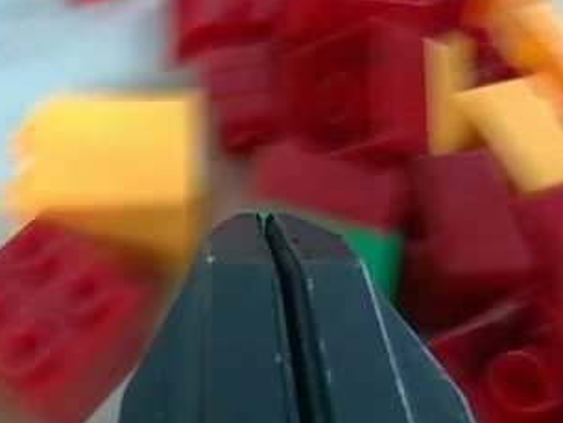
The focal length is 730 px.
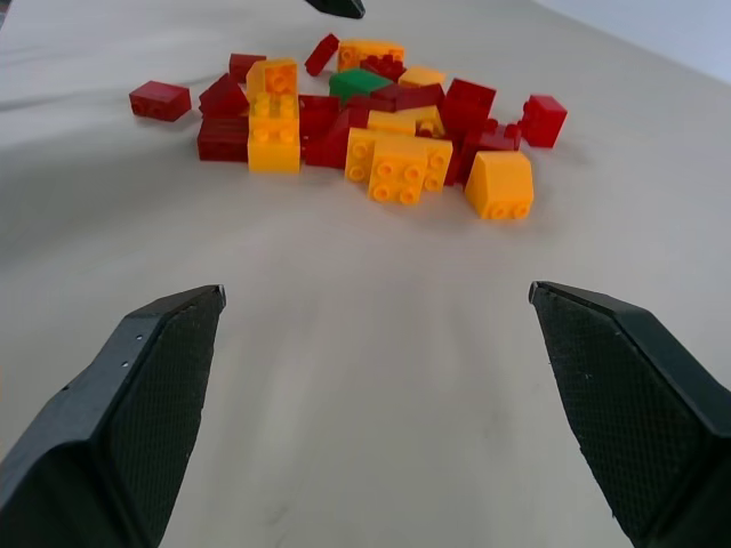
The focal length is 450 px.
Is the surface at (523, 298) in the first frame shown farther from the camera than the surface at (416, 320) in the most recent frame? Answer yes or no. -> No.
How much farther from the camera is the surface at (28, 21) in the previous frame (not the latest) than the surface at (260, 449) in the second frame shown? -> 84 mm.
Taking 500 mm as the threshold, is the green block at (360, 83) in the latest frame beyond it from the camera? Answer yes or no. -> No.
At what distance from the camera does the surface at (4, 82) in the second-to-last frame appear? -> About 214 mm.
